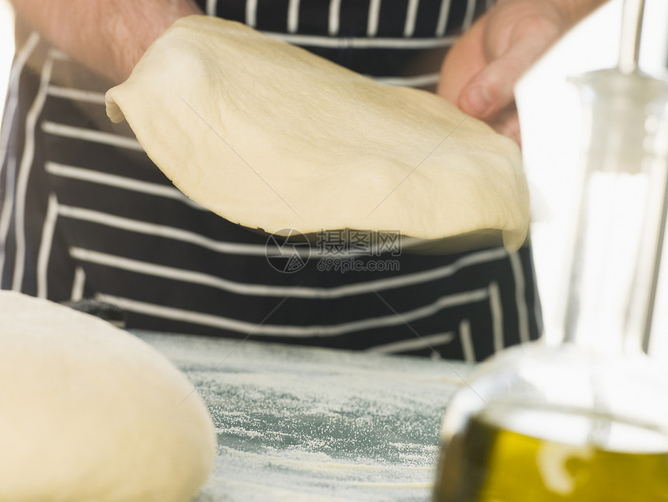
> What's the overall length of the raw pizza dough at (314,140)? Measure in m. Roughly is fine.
roughly 0.34 m
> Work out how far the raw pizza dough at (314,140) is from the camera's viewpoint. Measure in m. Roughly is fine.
roughly 0.78 m
